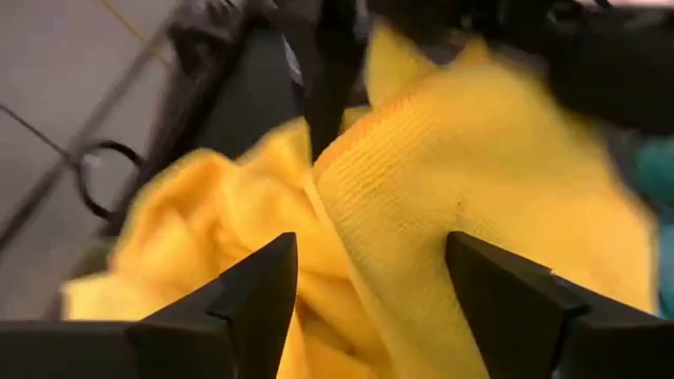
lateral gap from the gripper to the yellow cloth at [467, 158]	Right: 0.03 metres.
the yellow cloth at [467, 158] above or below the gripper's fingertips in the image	Above.
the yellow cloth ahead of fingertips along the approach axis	0.01 metres.
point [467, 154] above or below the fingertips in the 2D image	Above.
